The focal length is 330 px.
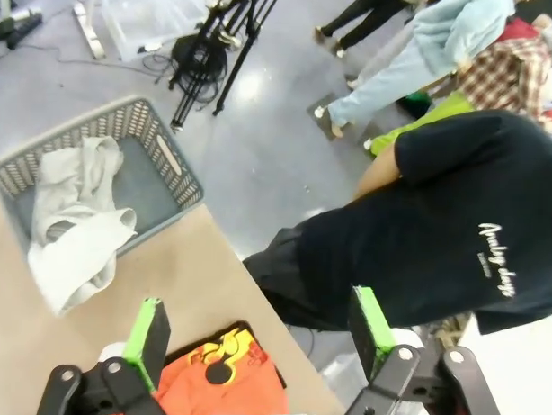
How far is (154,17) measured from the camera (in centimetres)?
174.9

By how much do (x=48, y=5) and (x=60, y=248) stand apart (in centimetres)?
206.9

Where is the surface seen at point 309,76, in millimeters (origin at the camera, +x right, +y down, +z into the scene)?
(255, -988, 2345)

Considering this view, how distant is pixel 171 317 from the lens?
550 millimetres

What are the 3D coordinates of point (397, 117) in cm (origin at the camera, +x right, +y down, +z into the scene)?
(112.1, -83.2, 280.7)

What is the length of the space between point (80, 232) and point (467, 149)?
2.016ft

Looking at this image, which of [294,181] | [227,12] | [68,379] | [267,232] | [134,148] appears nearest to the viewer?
[68,379]

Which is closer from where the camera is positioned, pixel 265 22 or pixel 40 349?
pixel 40 349

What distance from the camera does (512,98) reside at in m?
1.439

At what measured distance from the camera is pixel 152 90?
1651 millimetres

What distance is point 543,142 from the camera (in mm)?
381

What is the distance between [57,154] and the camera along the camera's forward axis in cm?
45.2

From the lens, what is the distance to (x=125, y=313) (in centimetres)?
51.1

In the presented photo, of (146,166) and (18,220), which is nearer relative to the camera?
(18,220)

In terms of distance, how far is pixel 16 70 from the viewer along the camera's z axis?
125.6cm

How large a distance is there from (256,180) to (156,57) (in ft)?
3.170

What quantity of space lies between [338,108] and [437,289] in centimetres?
174.2

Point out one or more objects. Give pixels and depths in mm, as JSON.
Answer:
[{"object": "black printed T-shirt", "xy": [436, 245], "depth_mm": 519}, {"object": "basket", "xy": [162, 178], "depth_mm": 618}]
